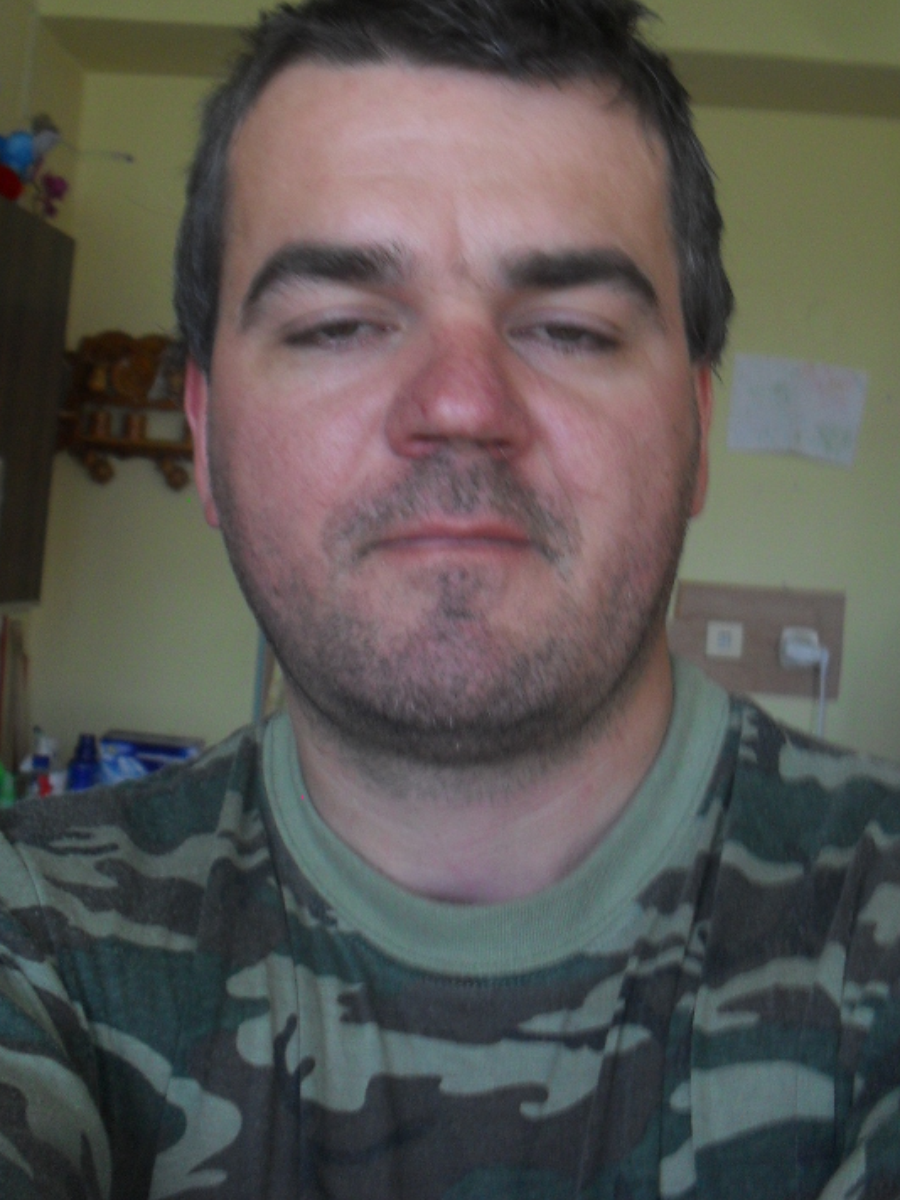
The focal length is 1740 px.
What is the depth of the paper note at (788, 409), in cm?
396.8
